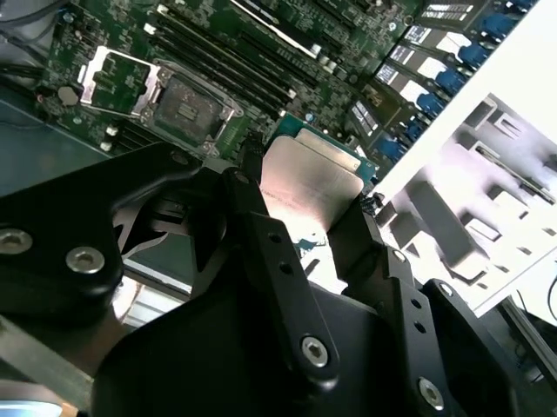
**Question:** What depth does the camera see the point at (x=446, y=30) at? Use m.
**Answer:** 0.259 m

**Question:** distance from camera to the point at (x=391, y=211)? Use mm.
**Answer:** 413 mm

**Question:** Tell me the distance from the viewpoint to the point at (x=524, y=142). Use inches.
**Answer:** 15.7 in

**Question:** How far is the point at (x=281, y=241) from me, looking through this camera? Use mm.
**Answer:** 86 mm

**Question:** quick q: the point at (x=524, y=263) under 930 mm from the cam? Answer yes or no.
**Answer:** yes

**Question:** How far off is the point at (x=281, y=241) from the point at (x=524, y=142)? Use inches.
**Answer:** 17.0 in

